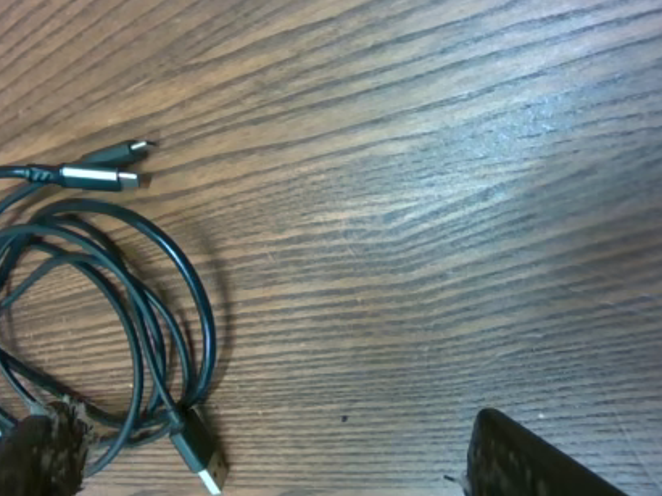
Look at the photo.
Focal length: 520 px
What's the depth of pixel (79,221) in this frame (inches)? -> 8.6 in
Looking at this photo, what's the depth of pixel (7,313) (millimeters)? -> 242 mm
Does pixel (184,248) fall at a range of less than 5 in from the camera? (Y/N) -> N
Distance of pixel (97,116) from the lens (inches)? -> 8.2 in
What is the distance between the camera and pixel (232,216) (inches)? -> 7.5 in
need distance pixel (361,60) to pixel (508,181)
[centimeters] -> 5.9 cm
